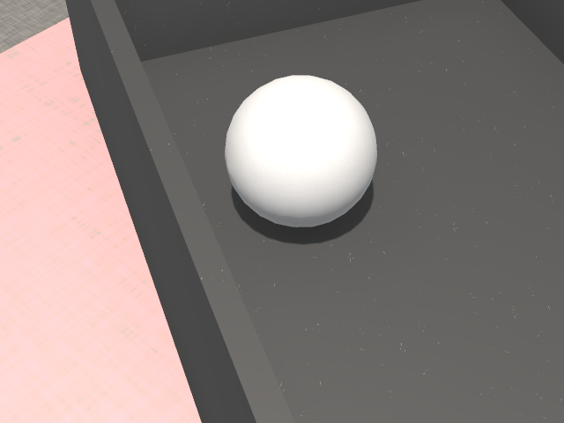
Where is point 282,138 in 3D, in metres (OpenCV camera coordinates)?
(0.000, -0.029, 0.343)

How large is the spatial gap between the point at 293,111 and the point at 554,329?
140 mm

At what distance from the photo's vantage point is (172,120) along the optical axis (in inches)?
17.32

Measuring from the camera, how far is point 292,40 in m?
0.487

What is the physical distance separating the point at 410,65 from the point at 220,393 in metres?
0.280

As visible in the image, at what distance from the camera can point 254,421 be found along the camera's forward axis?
0.194m

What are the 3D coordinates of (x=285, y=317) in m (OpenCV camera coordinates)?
(0.001, 0.044, 0.354)

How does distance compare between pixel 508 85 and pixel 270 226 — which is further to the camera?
pixel 508 85

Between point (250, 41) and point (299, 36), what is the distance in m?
0.028

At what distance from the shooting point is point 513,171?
1.357 feet

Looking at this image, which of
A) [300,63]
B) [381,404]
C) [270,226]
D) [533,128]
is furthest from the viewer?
[300,63]

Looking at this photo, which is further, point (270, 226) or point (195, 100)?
point (195, 100)

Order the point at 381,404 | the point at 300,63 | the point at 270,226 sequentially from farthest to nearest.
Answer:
1. the point at 300,63
2. the point at 270,226
3. the point at 381,404

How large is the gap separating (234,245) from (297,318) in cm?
4.9

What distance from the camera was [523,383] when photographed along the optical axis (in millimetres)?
332

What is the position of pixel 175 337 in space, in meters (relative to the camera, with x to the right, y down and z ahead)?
(-0.042, 0.050, 0.335)

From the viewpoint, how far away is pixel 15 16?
5.909 feet

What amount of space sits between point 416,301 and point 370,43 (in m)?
0.184

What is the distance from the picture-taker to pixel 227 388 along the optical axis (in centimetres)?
22.3

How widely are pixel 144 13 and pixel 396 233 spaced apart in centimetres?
18.3

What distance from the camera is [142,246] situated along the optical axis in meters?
0.377

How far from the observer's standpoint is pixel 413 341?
0.346m
